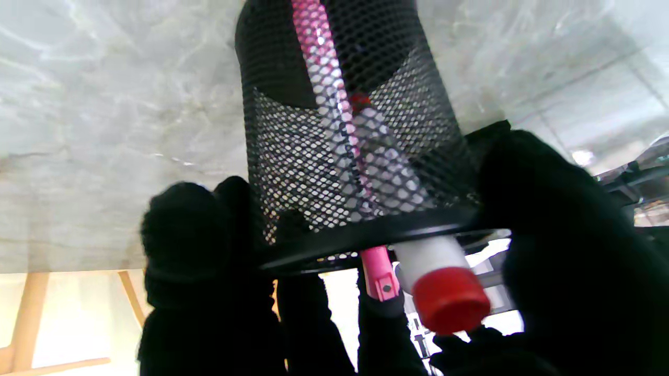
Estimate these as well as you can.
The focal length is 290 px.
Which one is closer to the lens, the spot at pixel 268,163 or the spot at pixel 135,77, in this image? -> the spot at pixel 268,163
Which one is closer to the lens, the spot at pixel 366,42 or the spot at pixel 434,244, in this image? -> the spot at pixel 434,244
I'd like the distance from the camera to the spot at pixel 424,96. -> 0.087m
